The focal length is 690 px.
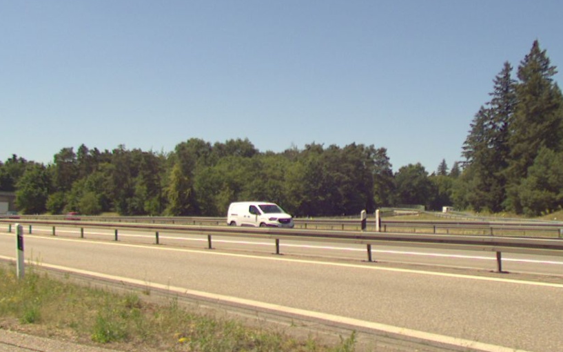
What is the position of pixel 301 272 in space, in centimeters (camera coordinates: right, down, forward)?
(45, 207, 1511)

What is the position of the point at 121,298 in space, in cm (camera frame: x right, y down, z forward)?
(-237, 177, 1019)

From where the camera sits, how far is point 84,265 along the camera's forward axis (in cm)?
1769

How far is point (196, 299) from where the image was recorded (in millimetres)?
10764

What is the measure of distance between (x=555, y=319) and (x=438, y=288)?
135 inches

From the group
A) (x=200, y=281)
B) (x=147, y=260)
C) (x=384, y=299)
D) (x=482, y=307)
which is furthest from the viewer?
(x=147, y=260)

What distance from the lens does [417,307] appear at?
9.50 m

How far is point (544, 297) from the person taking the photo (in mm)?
10380

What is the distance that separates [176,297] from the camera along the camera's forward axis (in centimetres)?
1094

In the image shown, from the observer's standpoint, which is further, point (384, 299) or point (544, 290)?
point (544, 290)

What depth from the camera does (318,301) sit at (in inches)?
410

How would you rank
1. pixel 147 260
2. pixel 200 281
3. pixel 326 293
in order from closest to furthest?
pixel 326 293, pixel 200 281, pixel 147 260

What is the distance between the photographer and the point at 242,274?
48.2ft

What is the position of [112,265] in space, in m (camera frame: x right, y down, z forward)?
(-4.36, 2.24, 17.74)

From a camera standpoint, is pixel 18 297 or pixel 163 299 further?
pixel 163 299

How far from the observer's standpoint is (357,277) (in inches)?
554

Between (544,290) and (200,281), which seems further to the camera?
(200,281)

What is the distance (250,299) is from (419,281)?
3.82m

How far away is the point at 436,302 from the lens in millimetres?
10001

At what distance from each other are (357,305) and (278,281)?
12.3 ft

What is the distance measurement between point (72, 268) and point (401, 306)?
32.3ft

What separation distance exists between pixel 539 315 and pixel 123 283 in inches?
303

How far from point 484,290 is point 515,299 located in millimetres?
1159
